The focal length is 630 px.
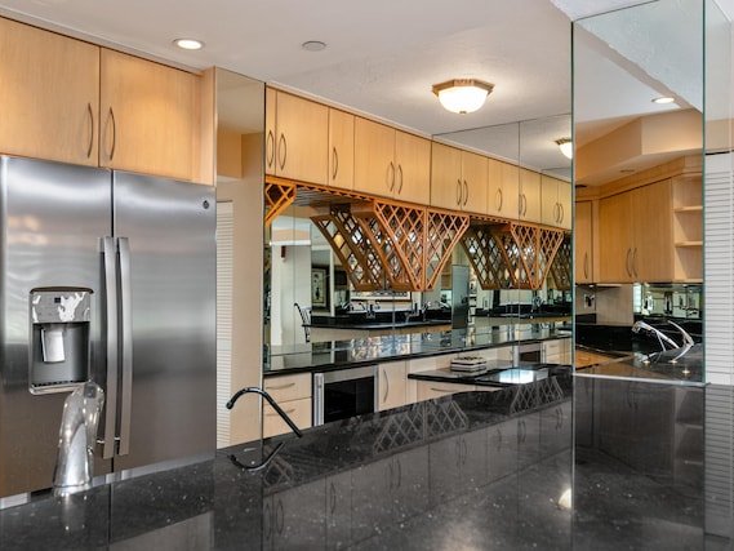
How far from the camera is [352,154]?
3.99m

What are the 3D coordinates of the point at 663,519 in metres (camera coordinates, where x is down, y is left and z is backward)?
(0.36, -0.44, -0.93)

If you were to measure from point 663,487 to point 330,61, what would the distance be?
7.87ft

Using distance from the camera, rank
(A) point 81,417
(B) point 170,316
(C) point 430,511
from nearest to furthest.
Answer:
(C) point 430,511 → (A) point 81,417 → (B) point 170,316

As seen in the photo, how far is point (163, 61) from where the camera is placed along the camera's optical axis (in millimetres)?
2909

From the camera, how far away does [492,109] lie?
3994 millimetres

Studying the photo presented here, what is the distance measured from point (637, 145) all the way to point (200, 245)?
1881 millimetres

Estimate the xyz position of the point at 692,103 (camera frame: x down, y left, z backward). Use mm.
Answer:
(-584, -1107, -2133)

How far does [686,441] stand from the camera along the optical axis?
4.67 feet

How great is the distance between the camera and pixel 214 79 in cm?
304

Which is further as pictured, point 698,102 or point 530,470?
point 698,102

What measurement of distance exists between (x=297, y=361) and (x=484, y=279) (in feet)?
5.70

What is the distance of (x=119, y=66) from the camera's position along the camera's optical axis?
2.74m

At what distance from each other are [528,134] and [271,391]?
2463 mm

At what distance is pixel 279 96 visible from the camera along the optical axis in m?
3.54

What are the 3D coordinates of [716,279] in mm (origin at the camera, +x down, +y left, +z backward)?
(14, -1273, -2279)

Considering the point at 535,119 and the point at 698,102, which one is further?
the point at 535,119

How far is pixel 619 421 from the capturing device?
1.65m

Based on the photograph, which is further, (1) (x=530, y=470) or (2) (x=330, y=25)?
(2) (x=330, y=25)

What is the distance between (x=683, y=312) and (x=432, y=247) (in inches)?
102

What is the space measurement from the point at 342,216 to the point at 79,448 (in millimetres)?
3010

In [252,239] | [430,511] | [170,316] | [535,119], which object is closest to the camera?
[430,511]

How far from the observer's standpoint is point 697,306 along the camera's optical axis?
2.13 meters
